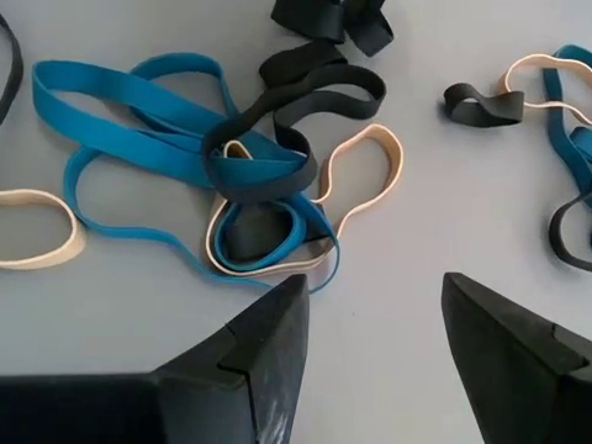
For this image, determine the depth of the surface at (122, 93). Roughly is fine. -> ~226mm
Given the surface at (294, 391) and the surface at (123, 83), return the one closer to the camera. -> The surface at (294, 391)
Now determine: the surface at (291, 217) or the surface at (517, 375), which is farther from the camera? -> The surface at (291, 217)
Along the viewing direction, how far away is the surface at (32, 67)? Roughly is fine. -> ~237mm
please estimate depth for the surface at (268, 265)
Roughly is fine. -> ~213mm
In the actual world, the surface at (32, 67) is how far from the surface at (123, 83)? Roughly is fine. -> ~55mm
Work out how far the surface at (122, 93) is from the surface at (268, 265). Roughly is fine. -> ~122mm
